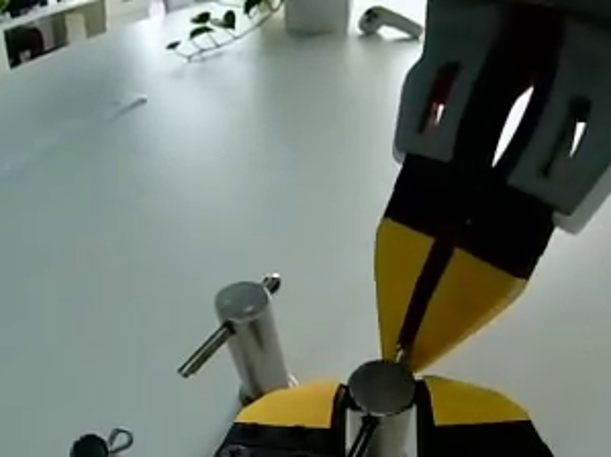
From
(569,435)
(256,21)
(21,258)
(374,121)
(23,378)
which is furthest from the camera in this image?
(256,21)

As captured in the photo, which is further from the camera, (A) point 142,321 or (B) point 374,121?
(B) point 374,121

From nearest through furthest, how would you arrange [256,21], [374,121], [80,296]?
1. [80,296]
2. [374,121]
3. [256,21]

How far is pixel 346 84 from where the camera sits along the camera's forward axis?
513mm

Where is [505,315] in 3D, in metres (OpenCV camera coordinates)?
(0.106, 0.049, 0.212)

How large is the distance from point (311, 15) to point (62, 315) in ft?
2.279

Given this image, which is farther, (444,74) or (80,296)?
(80,296)

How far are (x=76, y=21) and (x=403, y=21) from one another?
127.69 inches

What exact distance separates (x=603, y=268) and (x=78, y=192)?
15.92 inches

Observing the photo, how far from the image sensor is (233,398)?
0.186 metres

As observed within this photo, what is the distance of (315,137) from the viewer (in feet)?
1.288

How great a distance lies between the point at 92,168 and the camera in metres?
0.370

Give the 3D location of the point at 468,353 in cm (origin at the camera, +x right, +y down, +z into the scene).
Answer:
(7.8, 6.3, 19.6)

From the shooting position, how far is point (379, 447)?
0.126 meters

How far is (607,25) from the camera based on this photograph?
0.093 meters

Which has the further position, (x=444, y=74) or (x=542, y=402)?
(x=542, y=402)

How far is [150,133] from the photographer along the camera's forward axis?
1.386 ft

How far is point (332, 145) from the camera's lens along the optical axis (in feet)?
1.246

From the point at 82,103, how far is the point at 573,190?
59.4cm

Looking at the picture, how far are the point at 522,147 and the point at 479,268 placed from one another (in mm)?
37

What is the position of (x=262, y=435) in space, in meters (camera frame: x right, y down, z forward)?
(-0.010, 0.044, 0.085)

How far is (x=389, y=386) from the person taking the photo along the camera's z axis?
0.120 m

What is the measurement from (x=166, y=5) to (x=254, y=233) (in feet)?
4.817
